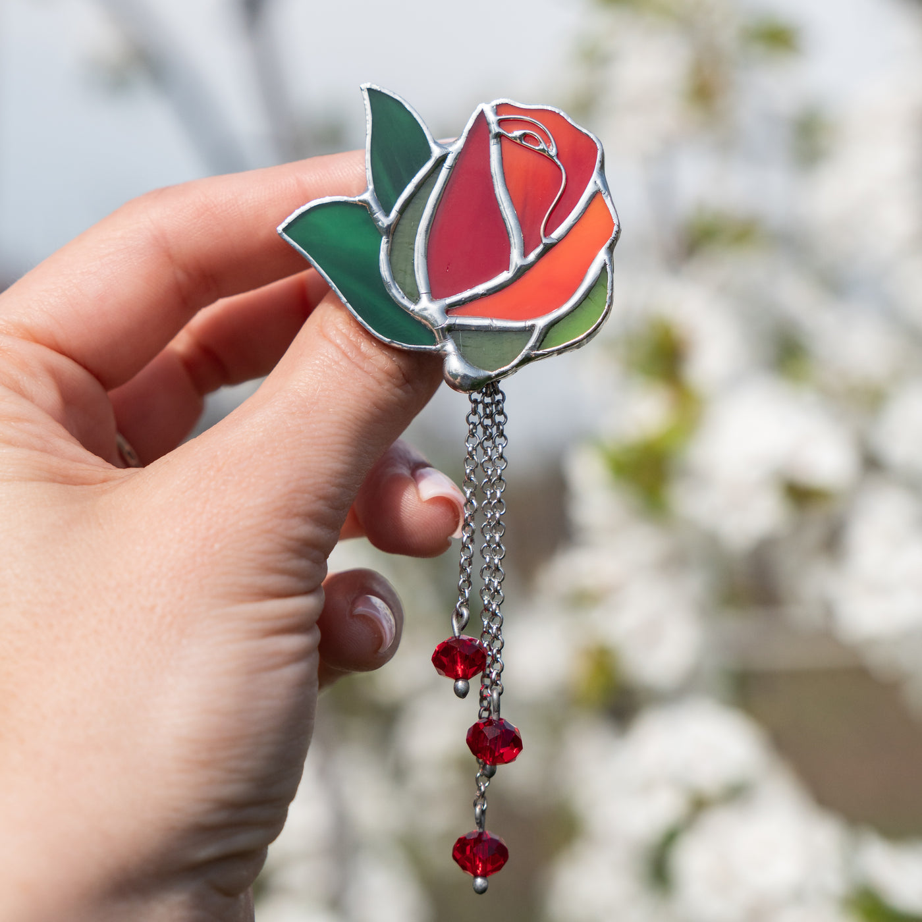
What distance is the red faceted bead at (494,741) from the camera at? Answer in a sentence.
The z-distance from the camera to the red faceted bead at (494,741) is 17.0 centimeters.
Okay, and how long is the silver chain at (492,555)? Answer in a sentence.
The actual length of the silver chain at (492,555) is close to 6.5 centimeters.
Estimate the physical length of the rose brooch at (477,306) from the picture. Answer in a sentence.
Measured end to end, the rose brooch at (477,306) is approximately 11.0 centimeters.
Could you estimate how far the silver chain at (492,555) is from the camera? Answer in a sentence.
The z-distance from the camera to the silver chain at (492,555) is 17.5 centimeters.
